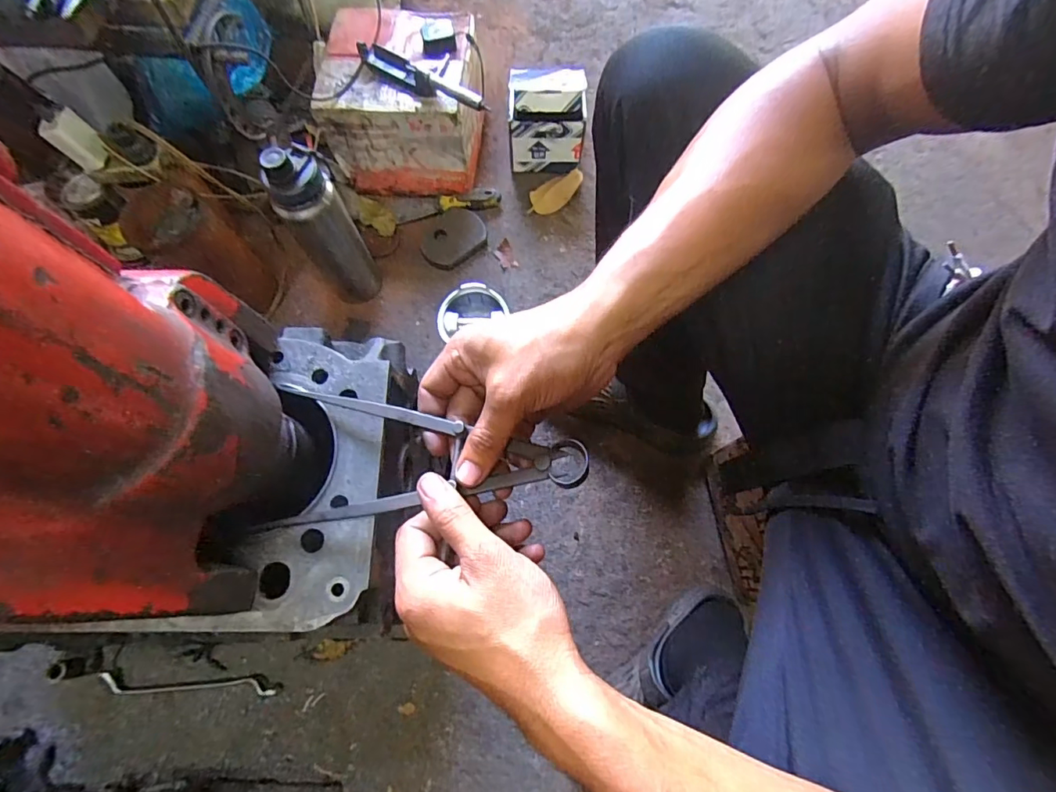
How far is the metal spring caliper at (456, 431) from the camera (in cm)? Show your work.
Edges: (298, 395), (578, 442)
Actual span ≈ 17.7 cm
Apparent span = √((578 − 298)² + (442 − 395)²) = 284 px
Focal length ≈ 490 px
Distance from the camera = focal length × actual span / apparent span = 490 × 17.7 / 284 = 30.5 cm
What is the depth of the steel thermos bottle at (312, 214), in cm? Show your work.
Edges: (268, 147), (370, 300)
Actual span ≈ 25.6 cm
Apparent span = √((370 − 268)² + (300 − 147)²) = 184 px
Distance from the camera = focal length × actual span / apparent span = 490 × 25.6 / 184 = 68.2 cm
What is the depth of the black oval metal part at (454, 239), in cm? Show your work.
Edges: (424, 258), (480, 218)
Actual span ≈ 11.8 cm
Apparent span = √((480 − 424)² + (258 − 218)²) = 69 px
Distance from the camera = focal length × actual span / apparent span = 490 × 11.8 / 69 = 83.8 cm
